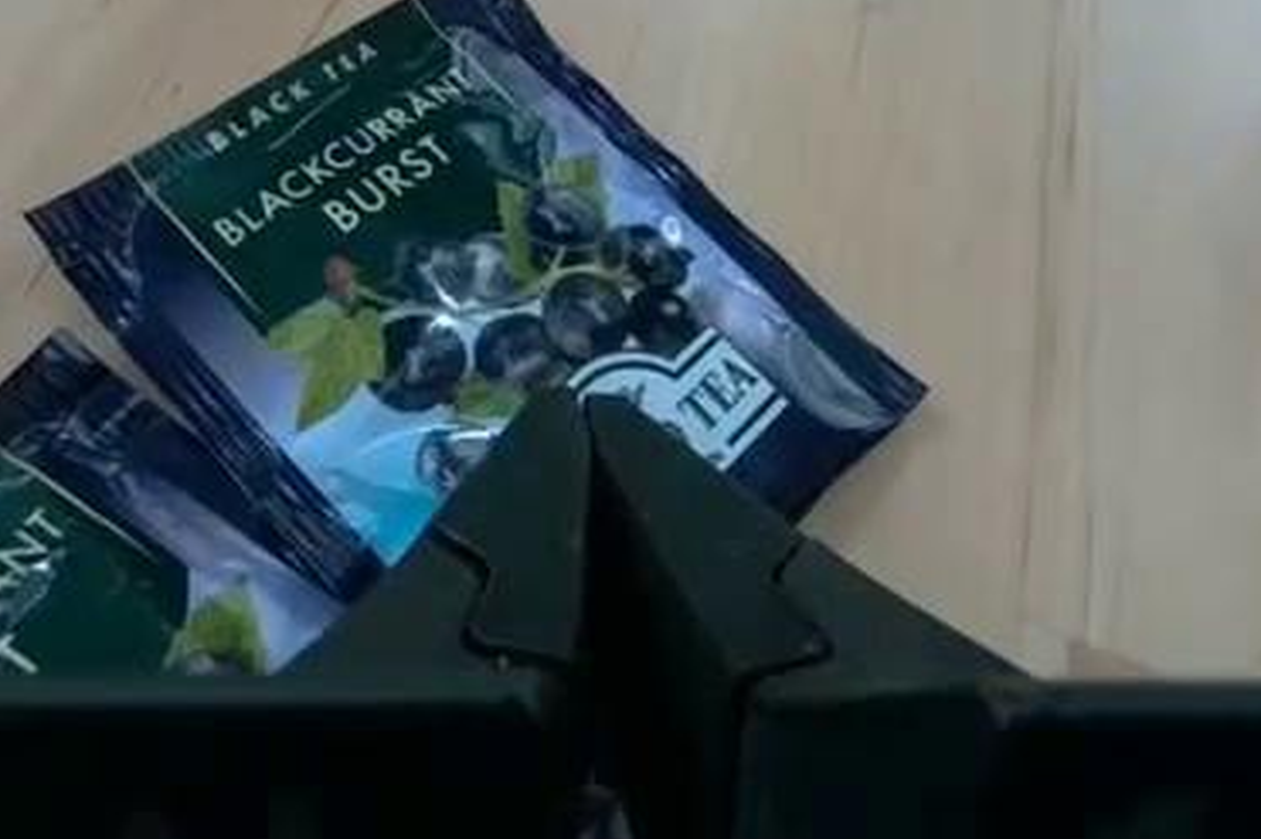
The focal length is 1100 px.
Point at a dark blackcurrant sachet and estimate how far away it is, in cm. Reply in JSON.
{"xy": [412, 242], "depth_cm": 9.5}
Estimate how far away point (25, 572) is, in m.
0.078
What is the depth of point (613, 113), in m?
0.104
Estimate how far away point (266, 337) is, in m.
0.089
